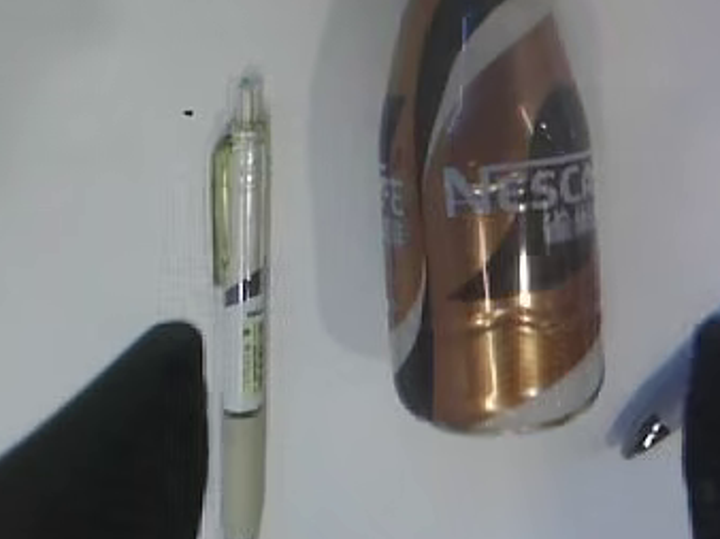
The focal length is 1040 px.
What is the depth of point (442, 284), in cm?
25.8
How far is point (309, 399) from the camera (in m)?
0.313
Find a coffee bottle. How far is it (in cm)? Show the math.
Position in the image: (488, 218)
Endpoints: (383, 110), (581, 98)
Apparent span = √((581 − 383)² + (110 − 98)²) = 198 px
Actual span ≈ 5.1 cm
Distance = focal length × actual span / apparent span = 1040 × 5.1 / 198 = 26.8 cm
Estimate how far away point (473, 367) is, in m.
0.258
